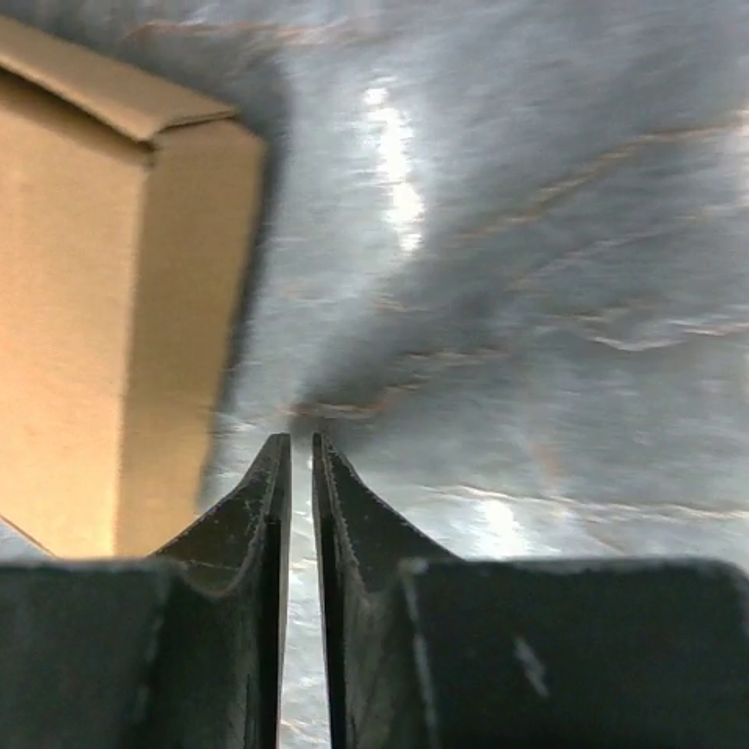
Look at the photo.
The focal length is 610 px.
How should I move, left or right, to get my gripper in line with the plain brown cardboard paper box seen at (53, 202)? left
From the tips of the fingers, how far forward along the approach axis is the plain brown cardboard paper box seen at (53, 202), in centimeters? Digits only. 0.9
